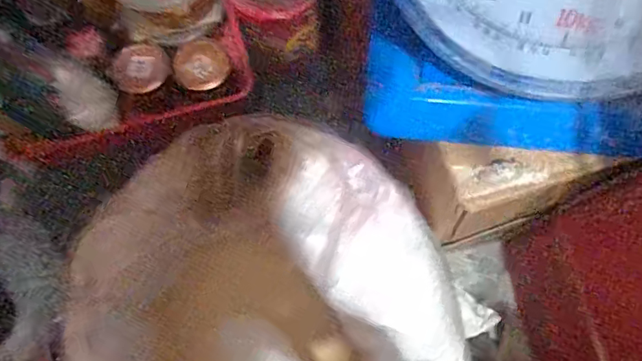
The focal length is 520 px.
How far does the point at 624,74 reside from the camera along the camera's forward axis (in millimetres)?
271

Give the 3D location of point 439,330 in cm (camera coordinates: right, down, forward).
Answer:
(8.7, 11.1, 38.2)

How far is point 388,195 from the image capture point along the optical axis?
370mm

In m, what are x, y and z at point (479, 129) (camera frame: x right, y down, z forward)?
(0.094, -0.031, 0.309)

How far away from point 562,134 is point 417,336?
0.181 meters

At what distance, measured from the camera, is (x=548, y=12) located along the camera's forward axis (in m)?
0.259

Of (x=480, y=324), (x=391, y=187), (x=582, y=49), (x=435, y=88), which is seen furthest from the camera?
(x=480, y=324)

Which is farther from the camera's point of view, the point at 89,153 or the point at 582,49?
the point at 89,153

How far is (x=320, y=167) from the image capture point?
363 millimetres

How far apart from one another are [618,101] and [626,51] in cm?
3.0

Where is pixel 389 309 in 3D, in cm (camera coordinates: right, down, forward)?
(5.1, 9.6, 38.6)

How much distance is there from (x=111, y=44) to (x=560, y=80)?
44.6cm

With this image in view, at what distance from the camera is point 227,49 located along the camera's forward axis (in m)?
0.539

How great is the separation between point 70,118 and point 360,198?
0.363 m

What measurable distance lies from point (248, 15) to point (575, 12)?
1.138ft

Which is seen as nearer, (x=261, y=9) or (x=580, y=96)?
(x=580, y=96)

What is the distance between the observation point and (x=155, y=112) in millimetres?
514

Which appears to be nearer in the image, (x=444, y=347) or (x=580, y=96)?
(x=580, y=96)

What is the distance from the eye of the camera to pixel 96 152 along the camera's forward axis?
24.09 inches

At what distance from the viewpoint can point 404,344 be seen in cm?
39.0

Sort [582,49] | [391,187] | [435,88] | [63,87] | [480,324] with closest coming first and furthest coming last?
[582,49], [435,88], [391,187], [480,324], [63,87]

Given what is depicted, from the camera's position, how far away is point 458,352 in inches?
15.39

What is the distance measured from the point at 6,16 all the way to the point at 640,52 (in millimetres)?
445
